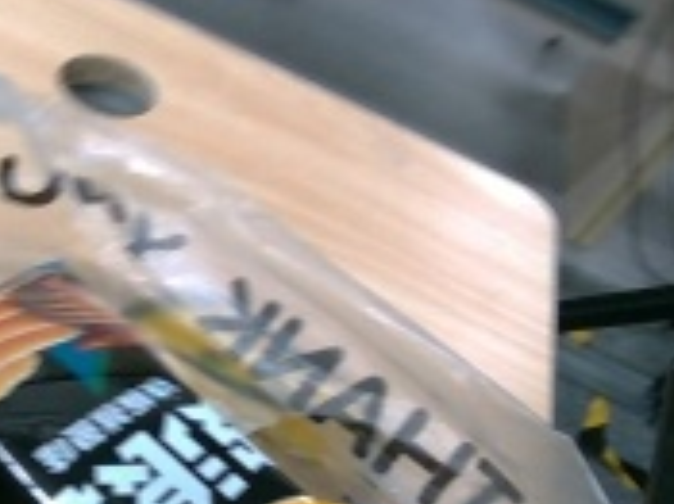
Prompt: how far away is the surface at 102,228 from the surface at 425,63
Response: 5.5 feet

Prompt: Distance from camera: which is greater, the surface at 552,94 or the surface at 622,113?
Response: The surface at 552,94

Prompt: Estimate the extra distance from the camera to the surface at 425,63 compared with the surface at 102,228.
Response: 5.3 feet

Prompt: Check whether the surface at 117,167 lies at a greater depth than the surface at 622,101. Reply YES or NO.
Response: NO

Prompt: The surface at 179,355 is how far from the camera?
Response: 0.9 feet

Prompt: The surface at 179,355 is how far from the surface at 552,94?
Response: 6.2 feet

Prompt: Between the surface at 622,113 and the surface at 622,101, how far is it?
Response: 0.5 feet

